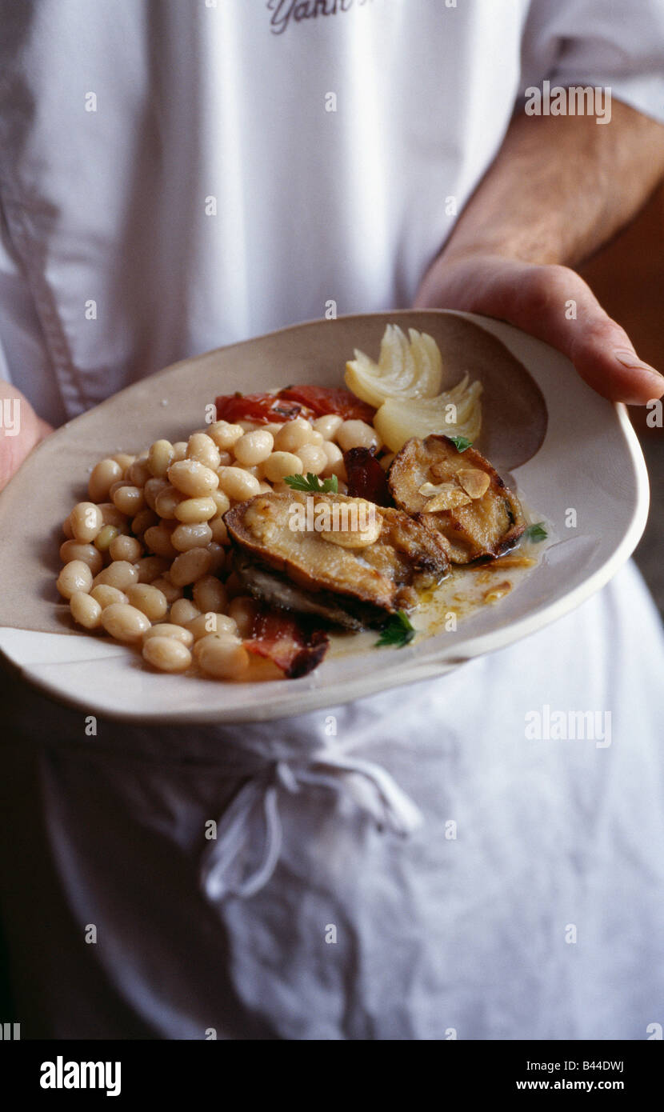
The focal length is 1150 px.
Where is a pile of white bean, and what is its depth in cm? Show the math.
Location: (186, 536)
Edges: (90, 630), (328, 414)
Size in pixels = √((328 − 90)² + (630 − 414)²) = 321 px
Actual size ≈ 13.7 cm
Depth = focal length × actual size / size in pixels = 1150 × 13.7 / 321 = 49.1 cm
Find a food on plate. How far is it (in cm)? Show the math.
Location: (290, 522)
Edges: (67, 602), (478, 452)
Size in pixels = √((478 − 67)² + (602 − 452)²) = 438 px
Actual size ≈ 18.3 cm
Depth = focal length × actual size / size in pixels = 1150 × 18.3 / 438 = 48.0 cm
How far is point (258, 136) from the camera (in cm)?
57.4
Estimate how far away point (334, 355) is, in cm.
57.8
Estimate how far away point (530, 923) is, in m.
0.561
